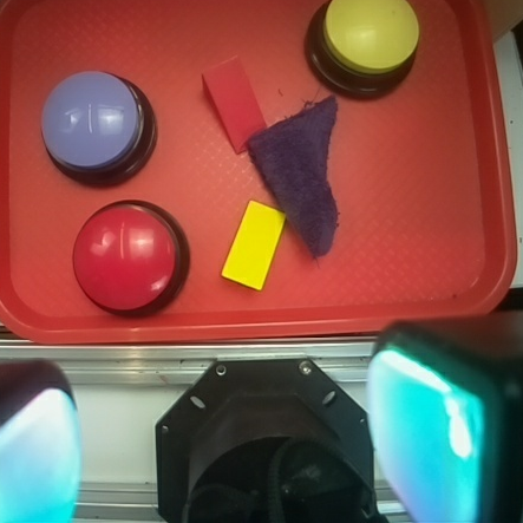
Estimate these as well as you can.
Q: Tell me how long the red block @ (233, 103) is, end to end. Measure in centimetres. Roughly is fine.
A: 6
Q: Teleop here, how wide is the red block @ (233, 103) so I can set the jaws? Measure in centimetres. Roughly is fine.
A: 3
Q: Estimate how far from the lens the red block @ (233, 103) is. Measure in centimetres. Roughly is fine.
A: 29
